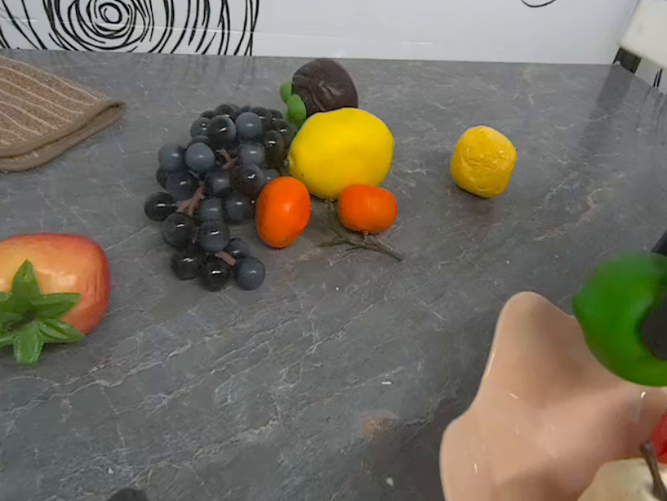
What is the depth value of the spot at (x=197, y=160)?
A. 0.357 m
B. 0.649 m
A
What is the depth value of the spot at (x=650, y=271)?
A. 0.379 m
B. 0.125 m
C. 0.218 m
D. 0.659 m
C
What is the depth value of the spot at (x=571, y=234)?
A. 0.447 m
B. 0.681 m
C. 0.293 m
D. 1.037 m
A
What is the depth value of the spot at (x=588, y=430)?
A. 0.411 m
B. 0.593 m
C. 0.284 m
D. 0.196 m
C
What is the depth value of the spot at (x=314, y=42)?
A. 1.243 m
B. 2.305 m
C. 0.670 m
C
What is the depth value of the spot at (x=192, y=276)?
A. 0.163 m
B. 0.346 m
B
